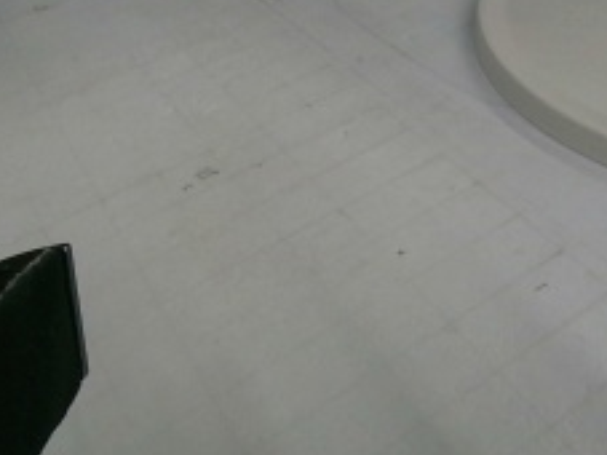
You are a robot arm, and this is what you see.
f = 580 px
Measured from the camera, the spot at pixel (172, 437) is 156 millimetres away.
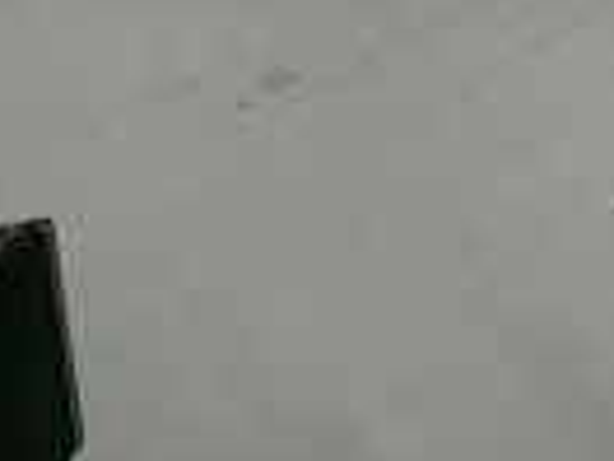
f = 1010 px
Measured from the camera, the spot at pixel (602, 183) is 189 millimetres away.
